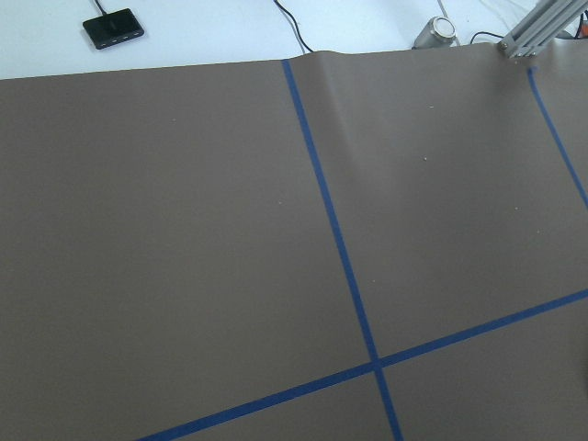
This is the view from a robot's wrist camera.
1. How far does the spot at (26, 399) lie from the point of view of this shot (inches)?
14.9 in.
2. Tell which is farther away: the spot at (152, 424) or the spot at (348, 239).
The spot at (348, 239).
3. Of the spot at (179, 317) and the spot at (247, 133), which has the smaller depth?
The spot at (179, 317).
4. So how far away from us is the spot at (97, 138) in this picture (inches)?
18.5 in.
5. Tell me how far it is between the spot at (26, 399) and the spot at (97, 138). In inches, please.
10.5 in.
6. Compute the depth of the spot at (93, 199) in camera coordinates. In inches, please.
17.6 in.
